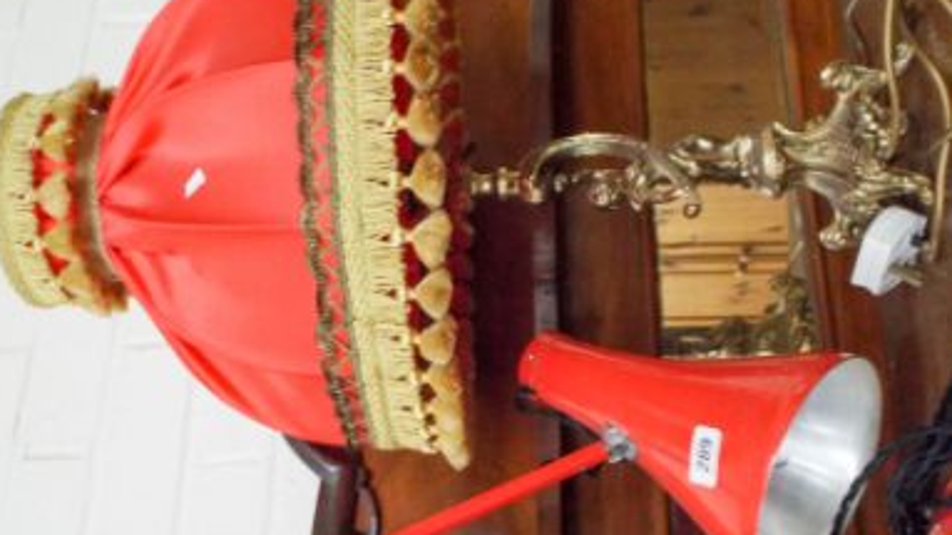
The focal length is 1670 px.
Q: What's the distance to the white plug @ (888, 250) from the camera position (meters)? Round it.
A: 1.03
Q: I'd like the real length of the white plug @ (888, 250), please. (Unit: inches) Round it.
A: 2
